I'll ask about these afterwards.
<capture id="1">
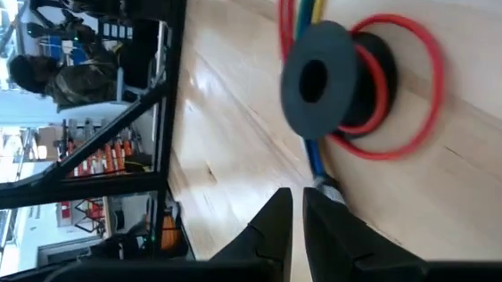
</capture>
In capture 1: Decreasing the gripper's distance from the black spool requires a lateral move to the right.
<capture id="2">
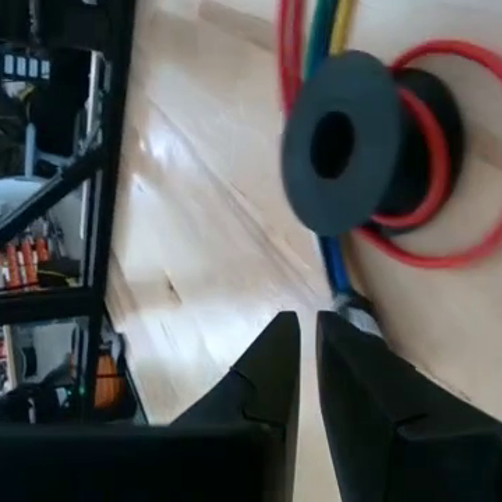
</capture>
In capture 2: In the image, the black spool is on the right.
